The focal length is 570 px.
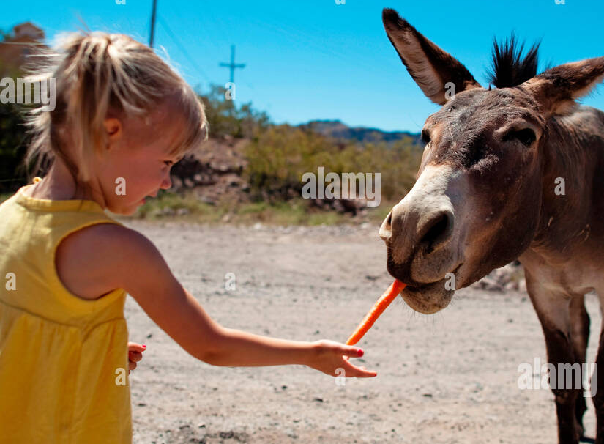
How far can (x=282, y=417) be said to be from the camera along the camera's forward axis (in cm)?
478

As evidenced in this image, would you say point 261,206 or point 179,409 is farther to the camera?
point 261,206

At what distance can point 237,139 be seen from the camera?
27177mm

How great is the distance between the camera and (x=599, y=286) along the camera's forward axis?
363 centimetres

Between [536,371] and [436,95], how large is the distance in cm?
406

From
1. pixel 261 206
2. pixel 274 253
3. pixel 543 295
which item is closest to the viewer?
pixel 543 295

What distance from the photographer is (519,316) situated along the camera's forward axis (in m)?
8.63

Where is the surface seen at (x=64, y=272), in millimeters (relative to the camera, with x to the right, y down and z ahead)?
(-647, 137, 1614)

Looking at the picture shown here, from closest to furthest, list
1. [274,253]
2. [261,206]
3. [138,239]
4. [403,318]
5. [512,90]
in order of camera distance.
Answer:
[138,239] → [512,90] → [403,318] → [274,253] → [261,206]

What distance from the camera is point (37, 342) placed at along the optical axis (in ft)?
5.39

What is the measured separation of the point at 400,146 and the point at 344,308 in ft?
50.9

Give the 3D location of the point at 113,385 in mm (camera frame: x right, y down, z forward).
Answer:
(-560, 490, 1758)

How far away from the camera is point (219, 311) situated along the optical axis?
7736 millimetres

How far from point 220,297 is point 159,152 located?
22.4 feet

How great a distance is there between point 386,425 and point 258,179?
16.2 metres

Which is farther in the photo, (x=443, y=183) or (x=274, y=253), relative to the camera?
(x=274, y=253)

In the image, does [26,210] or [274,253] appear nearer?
[26,210]

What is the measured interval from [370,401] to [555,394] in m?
1.82

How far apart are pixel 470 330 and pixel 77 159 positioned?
6957 mm

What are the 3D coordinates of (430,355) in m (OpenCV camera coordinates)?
(1.51, 1.56, 6.61)

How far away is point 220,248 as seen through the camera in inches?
464

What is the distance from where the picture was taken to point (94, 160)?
1.69 metres

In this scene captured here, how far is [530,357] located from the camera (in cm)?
673
